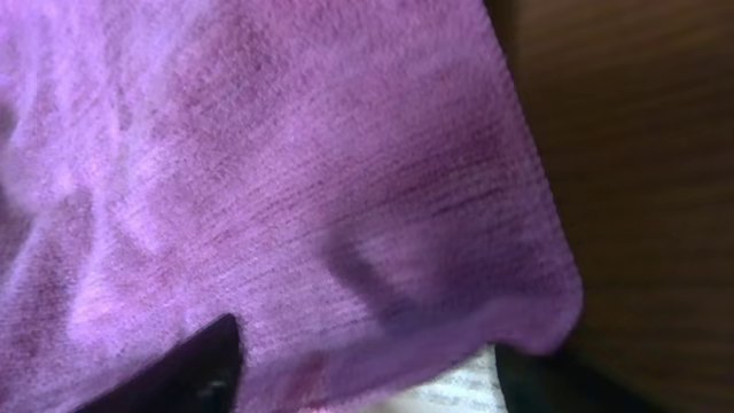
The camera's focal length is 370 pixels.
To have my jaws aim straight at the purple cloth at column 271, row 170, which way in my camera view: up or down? up
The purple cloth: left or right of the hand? left
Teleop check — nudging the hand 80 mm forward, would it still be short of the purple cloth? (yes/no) no
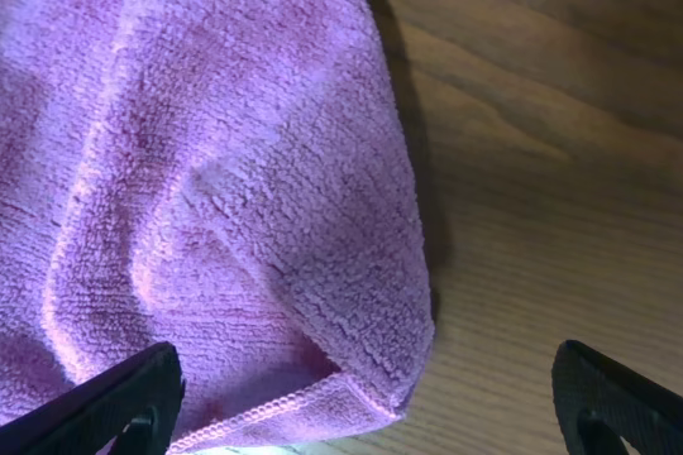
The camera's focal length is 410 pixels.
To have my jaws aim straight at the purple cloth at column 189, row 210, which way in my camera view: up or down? up
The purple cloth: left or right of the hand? left
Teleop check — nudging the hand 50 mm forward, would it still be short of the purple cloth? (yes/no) yes
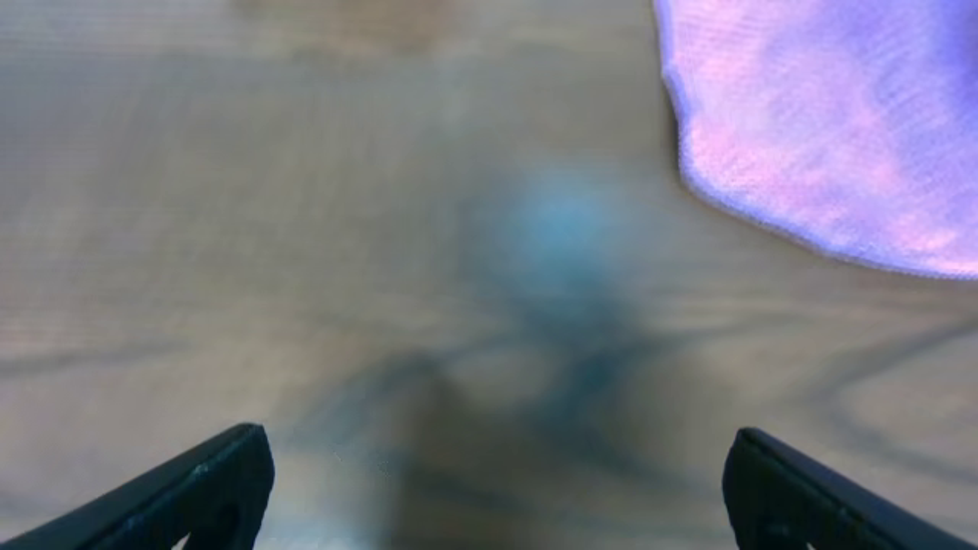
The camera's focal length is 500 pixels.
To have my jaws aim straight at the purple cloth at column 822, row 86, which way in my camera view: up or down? up
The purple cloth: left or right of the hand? right
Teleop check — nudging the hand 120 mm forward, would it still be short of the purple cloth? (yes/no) yes
